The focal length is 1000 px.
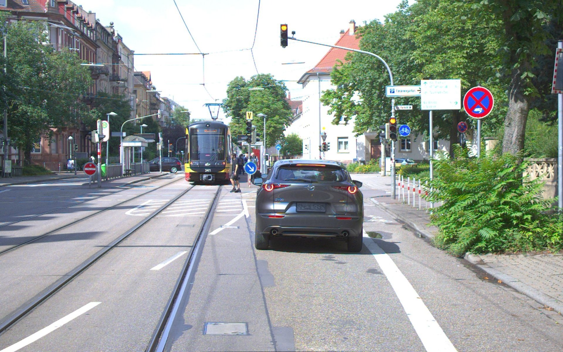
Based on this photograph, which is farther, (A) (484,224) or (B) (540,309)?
(A) (484,224)

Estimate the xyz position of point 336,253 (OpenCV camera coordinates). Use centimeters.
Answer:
(94, 132, 1657)

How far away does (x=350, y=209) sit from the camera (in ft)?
52.6

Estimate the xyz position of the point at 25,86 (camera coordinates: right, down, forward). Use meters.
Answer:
(-17.51, -5.85, 69.19)

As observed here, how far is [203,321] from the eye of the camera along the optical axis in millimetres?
9364

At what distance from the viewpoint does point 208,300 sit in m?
10.7

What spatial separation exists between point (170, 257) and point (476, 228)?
504 cm

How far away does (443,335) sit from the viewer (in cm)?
903

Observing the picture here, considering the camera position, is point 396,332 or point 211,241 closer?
point 396,332

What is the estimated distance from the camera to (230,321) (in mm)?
9473

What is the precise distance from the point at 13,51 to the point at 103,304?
69.2 metres

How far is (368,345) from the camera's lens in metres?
8.41

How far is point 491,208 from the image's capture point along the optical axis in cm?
1669

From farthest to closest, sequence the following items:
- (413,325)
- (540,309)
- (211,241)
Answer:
(211,241) > (540,309) > (413,325)

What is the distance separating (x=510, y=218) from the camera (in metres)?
16.7

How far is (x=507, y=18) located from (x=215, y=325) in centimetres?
974

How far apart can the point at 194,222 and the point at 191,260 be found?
332 inches

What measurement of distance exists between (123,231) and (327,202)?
5.81 meters

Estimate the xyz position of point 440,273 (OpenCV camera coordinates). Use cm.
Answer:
(227, 142, 1417)

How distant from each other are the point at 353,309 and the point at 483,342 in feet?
6.18

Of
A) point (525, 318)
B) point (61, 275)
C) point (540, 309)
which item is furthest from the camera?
point (61, 275)

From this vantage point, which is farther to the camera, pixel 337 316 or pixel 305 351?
pixel 337 316

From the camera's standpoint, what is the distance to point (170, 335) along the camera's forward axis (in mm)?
8922
